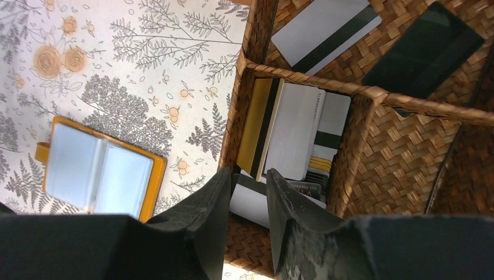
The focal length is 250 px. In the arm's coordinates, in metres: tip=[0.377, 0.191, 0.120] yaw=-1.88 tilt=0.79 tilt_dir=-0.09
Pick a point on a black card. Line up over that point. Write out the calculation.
Black card: pixel (423, 49)
Spot straight below the gripper: (265, 157)
Offset right in the picture: about 0.132 m
Offset up in the picture: about 0.090 m
Picture right, in the arm's axes = (cos(yaw), sin(yaw)) = (cos(-1.88), sin(-1.88)) = (-0.304, -0.953)
Picture up, in the arm's axes = (-sin(yaw), cos(yaw)) = (0.953, -0.304)
Move = offset right * picture right + offset up * picture up = 0.132 * (-0.304, -0.953) + 0.090 * (0.953, -0.304) = (0.046, -0.153) m
Goal = tip + move = (0.377, 0.191) + (0.046, -0.153) = (0.423, 0.038) m
Length of the move = sqrt(0.046^2 + (-0.153)^2) = 0.160 m
Lined up already (within 0.02 m)? 0.160 >= 0.02, so no
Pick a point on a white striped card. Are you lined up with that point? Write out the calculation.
White striped card: pixel (327, 32)
Spot straight below the gripper: (265, 157)
Offset right in the picture: about 0.051 m
Offset up in the picture: about 0.111 m
Picture right, in the arm's axes = (cos(yaw), sin(yaw)) = (cos(-1.88), sin(-1.88)) = (-0.304, -0.953)
Picture up, in the arm's axes = (-sin(yaw), cos(yaw)) = (0.953, -0.304)
Move = offset right * picture right + offset up * picture up = 0.051 * (-0.304, -0.953) + 0.111 * (0.953, -0.304) = (0.090, -0.082) m
Goal = tip + move = (0.377, 0.191) + (0.090, -0.082) = (0.467, 0.109) m
Length of the move = sqrt(0.090^2 + (-0.082)^2) = 0.122 m
Lined up (within 0.02 m)? 0.122 >= 0.02, so no
